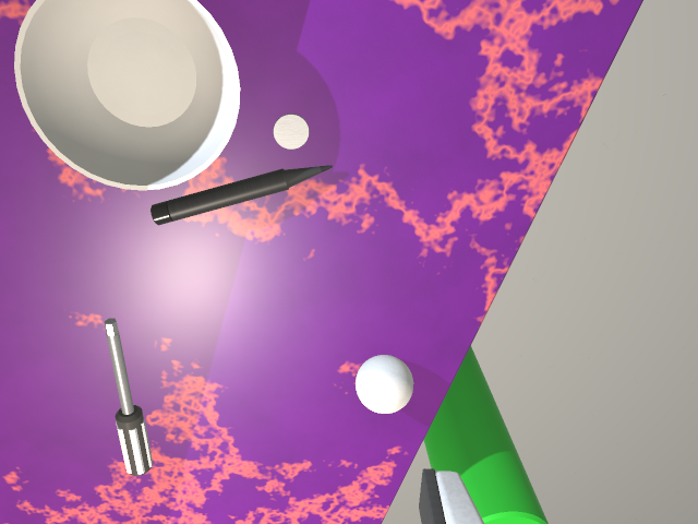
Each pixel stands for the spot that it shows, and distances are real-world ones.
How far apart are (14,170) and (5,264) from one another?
0.070 metres

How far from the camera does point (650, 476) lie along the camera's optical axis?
149.1 centimetres

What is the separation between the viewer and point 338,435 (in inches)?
20.00

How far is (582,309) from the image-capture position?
124.4 centimetres

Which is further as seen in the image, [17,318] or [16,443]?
[16,443]

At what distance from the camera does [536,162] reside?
1.341ft

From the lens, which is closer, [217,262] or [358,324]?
[217,262]

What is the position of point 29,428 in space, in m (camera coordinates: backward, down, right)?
(-0.479, 0.131, -0.251)

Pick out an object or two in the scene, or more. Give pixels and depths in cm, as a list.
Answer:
- screwdriver [128, 411]: 45.9 cm
- marker [231, 193]: 38.7 cm
- ball [384, 384]: 43.8 cm
- coin [290, 131]: 38.3 cm
- bowl [128, 87]: 36.0 cm

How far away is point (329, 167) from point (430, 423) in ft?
0.784

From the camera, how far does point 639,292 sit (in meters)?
1.235

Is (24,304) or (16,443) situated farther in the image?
(16,443)

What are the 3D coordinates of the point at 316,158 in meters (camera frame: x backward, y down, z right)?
(-0.395, -0.066, -0.021)

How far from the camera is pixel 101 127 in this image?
36.2cm

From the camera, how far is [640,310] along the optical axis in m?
1.257

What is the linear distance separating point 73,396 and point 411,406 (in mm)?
264

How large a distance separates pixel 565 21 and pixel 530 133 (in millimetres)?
68

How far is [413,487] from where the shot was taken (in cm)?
144.5
